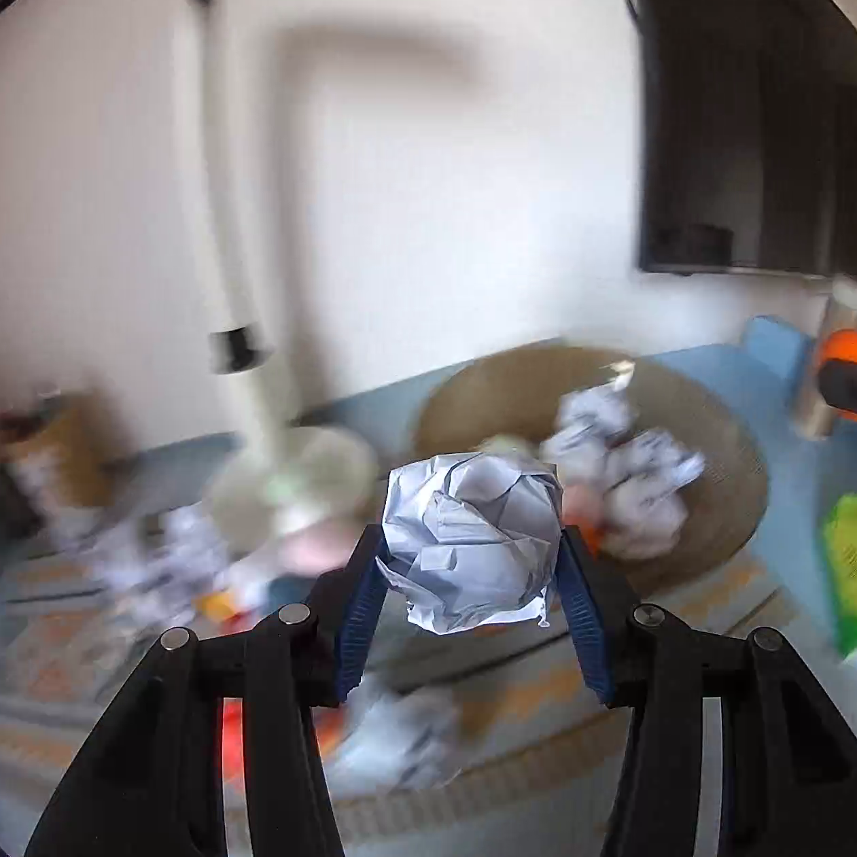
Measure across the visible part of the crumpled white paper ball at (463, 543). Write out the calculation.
Actual size ≈ 4.6 cm
Opposite edges: (386, 543), (559, 543)
Apparent size = 559 − 386 = 173 px
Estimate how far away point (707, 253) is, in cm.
35.8
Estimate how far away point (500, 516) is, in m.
0.109
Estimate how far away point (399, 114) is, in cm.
29.2
